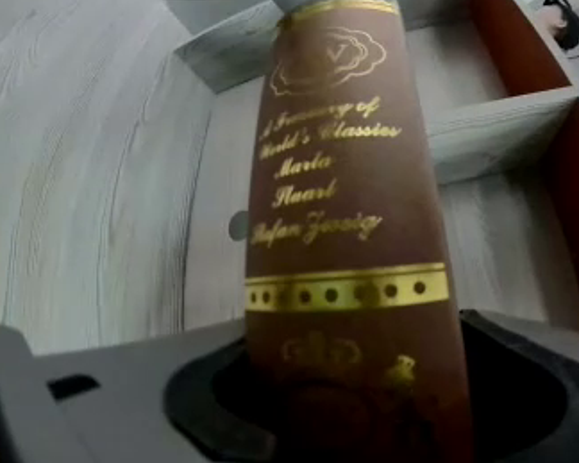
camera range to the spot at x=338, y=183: 8.6 centimetres
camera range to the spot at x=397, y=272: 7.3 centimetres
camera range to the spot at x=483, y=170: 23.9 centimetres
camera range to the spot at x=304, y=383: 8.1 centimetres
